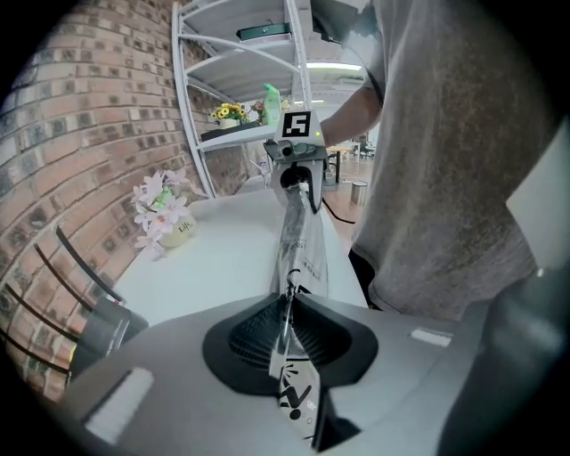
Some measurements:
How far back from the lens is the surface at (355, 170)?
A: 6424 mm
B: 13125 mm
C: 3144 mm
C: 3144 mm
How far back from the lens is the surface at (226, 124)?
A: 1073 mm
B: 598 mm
B: 598 mm
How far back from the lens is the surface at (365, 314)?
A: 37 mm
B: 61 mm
B: 61 mm
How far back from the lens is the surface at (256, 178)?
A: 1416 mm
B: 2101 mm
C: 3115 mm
A: 1416 mm
